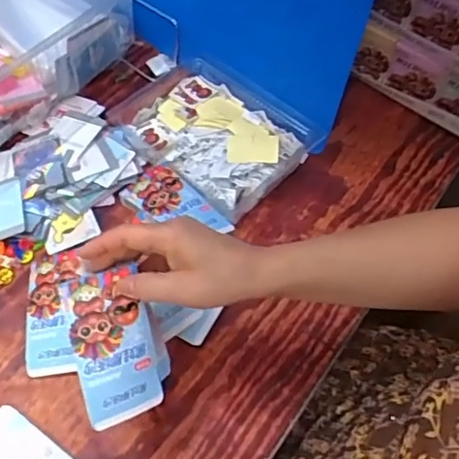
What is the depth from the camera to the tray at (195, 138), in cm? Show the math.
Edges: (148, 84), (280, 183)
Physical span parallel to the image plane ≈ 20.4 cm
Apparent span = √((280 - 148)² + (183 - 84)²) = 165 px
Focal length ≈ 570 px
Depth = focal length × physical span / apparent span = 570 × 20.4 / 165 = 70.5 cm
